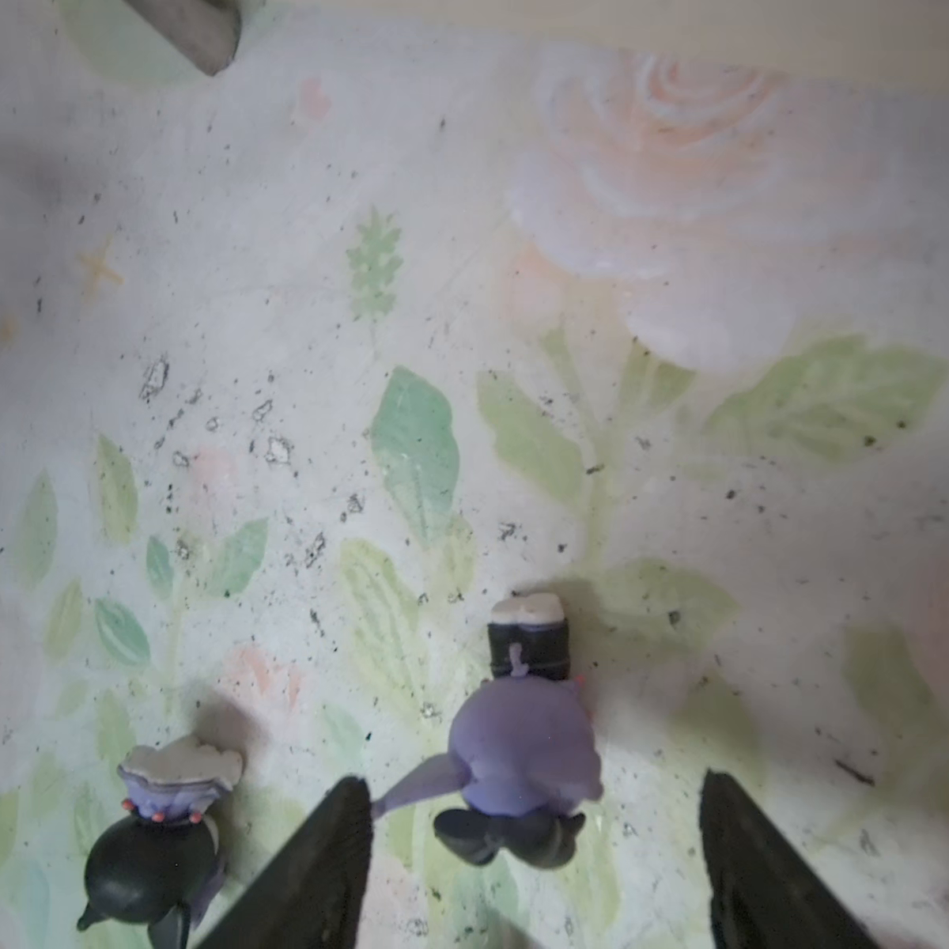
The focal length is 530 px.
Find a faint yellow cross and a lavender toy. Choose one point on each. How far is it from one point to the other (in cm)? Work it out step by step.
Faint yellow cross: at (92, 262), depth: about 22.6 cm
Lavender toy: at (519, 762), depth: about 11.6 cm
Difference in the image plane: about 23.8 cm
Depth difference = 22.6 - 11.6 = 11.0 cm
Straight-line distance = sqrt(difference in the image plane^2 + depth difference^2) = sqrt(23.8^2 + 11.0^2) = 26.2 cm
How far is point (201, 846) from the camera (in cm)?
17.5
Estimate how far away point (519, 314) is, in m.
0.160
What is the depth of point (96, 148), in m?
0.229
